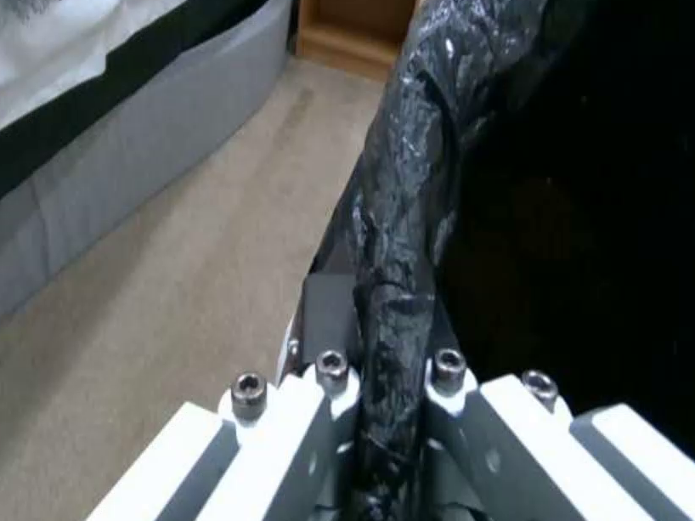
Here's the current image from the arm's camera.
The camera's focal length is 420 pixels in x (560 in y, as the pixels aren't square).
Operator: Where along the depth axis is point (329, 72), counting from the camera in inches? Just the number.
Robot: 56.9
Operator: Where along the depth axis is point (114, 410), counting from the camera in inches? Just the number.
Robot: 21.0
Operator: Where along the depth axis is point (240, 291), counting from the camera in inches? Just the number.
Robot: 28.3
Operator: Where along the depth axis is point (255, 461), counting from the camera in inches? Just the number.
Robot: 2.8
